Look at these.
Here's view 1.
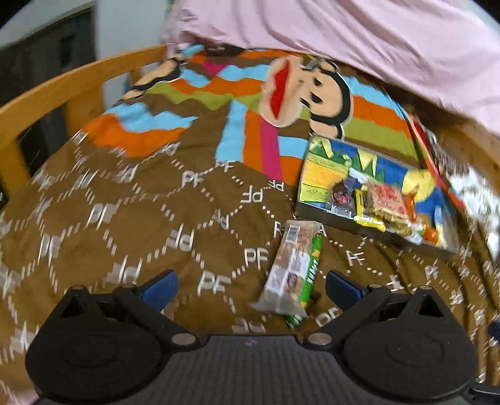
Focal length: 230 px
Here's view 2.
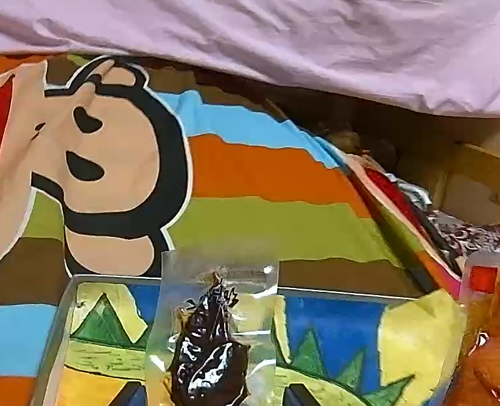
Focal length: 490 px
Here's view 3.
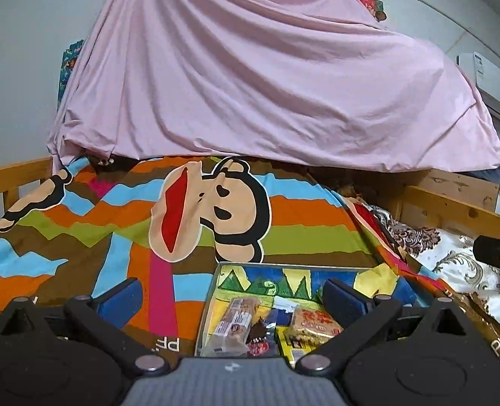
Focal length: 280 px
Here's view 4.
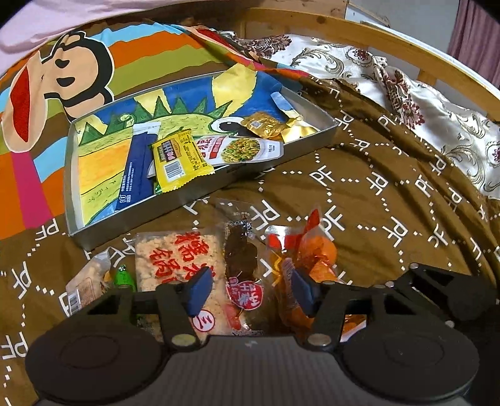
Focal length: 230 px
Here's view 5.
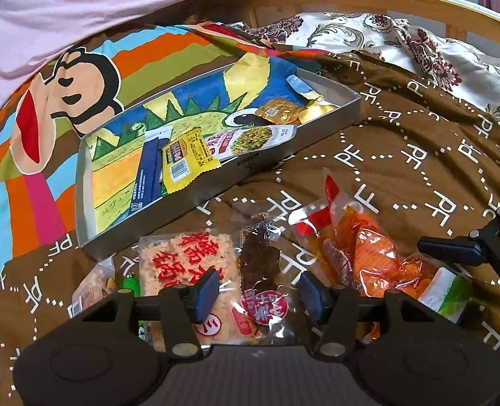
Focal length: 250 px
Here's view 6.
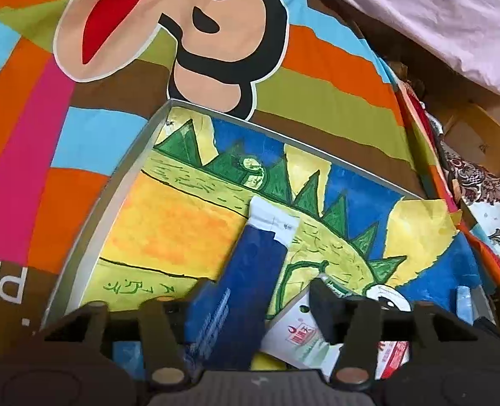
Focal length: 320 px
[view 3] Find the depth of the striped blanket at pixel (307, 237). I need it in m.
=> 0.614 meters
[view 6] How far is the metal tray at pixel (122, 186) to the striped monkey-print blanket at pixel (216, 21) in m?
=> 0.263 meters
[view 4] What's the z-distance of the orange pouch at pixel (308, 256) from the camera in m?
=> 0.184 meters
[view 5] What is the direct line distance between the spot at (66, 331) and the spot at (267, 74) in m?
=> 0.438 meters
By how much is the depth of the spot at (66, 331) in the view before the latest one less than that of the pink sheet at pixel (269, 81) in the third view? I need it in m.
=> 0.735 meters
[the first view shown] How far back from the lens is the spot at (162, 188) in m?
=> 0.290 meters
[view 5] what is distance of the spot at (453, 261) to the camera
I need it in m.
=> 0.121 meters
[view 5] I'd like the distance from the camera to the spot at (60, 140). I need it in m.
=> 0.322 meters
